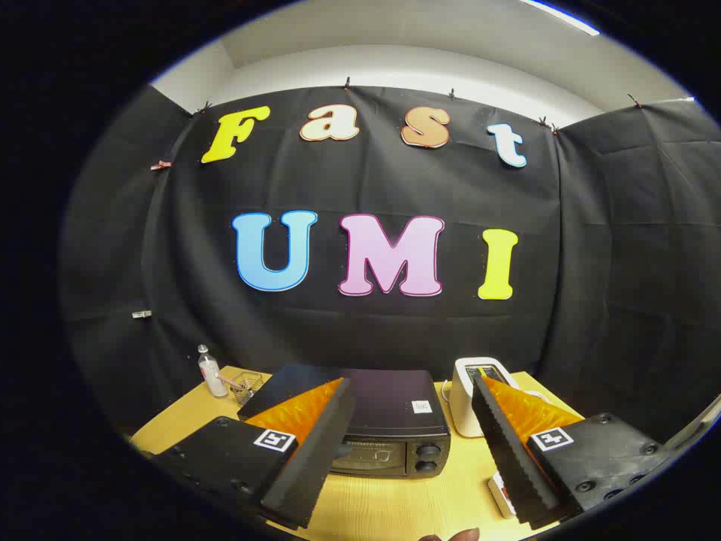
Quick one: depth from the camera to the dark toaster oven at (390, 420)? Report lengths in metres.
Looks like 0.290 meters.
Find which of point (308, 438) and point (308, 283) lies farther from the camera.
Point (308, 283).
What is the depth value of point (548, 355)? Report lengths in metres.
Depth: 0.822 meters.
